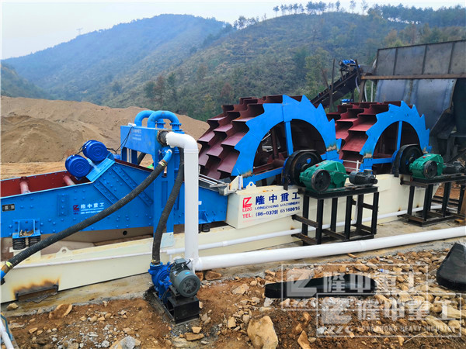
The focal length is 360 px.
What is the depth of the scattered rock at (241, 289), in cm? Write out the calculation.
Opposite edges: (233, 293), (247, 284)
True span ≈ 22.8 cm
Apparent span = sqrt((247 - 233)^2 + (293 - 284)^2) = 17 px
Distance = focal length * true span / apparent span = 360 * 22.8 / 17 = 482.8 cm
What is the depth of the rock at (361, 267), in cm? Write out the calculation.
Opposite edges: (354, 265), (368, 269)
True span ≈ 23.8 cm
Apparent span = sqrt((368 - 354)^2 + (269 - 265)^2) = 15 px
Distance = focal length * true span / apparent span = 360 * 23.8 / 15 = 571.2 cm
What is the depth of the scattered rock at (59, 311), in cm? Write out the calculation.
Opposite edges: (48, 315), (72, 307)
True span ≈ 31.1 cm
Apparent span = sqrt((72 - 48)^2 + (315 - 307)^2) = 25 px
Distance = focal length * true span / apparent span = 360 * 31.1 / 25 = 447.8 cm
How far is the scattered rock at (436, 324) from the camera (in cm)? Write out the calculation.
Opposite edges: (426, 317), (450, 332)
True span ≈ 31.1 cm
Apparent span = sqrt((450 - 426)^2 + (332 - 317)^2) = 28 px
Distance = focal length * true span / apparent span = 360 * 31.1 / 28 = 399.9 cm
